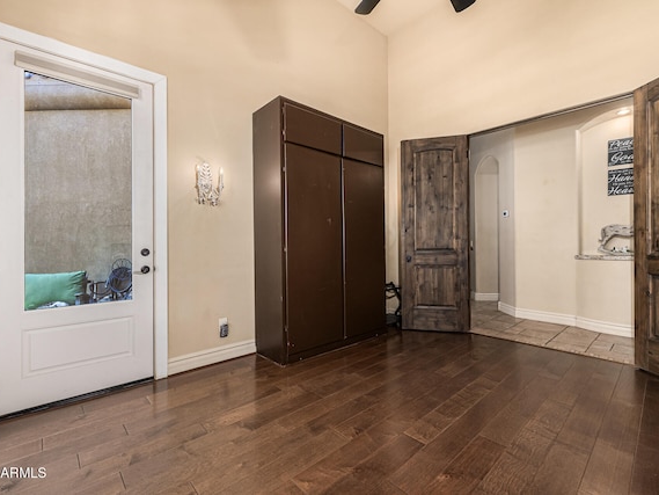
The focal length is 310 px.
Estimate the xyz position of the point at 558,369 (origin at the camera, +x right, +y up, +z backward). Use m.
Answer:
(2.00, -1.06, -2.70)

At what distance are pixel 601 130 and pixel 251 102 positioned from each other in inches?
174

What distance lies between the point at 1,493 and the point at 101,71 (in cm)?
264

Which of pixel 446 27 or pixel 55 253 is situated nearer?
pixel 55 253

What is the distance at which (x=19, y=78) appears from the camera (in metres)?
2.14

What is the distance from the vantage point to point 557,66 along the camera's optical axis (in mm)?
3132

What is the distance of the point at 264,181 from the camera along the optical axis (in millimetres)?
3047

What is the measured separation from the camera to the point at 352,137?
3.46 m

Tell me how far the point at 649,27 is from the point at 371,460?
13.0ft

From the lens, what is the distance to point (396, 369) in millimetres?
2764

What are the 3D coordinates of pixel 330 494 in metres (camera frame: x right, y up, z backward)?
(0.01, -1.08, -1.37)

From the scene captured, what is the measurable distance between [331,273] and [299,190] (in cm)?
90

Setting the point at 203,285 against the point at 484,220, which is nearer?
the point at 203,285

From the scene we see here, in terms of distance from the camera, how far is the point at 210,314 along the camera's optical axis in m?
2.93

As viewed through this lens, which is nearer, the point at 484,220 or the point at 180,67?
the point at 180,67

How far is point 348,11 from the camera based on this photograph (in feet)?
13.5

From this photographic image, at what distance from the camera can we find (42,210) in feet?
7.31

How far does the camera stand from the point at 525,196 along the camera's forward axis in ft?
15.2

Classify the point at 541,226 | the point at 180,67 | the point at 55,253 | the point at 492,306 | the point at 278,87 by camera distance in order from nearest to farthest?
the point at 55,253 < the point at 180,67 < the point at 278,87 < the point at 541,226 < the point at 492,306

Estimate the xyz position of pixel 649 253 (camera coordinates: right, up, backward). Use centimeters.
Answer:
(266, -5, -255)

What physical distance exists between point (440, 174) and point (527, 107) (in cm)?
111

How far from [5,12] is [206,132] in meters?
1.37

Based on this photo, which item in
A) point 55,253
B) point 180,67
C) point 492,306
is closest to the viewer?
point 55,253
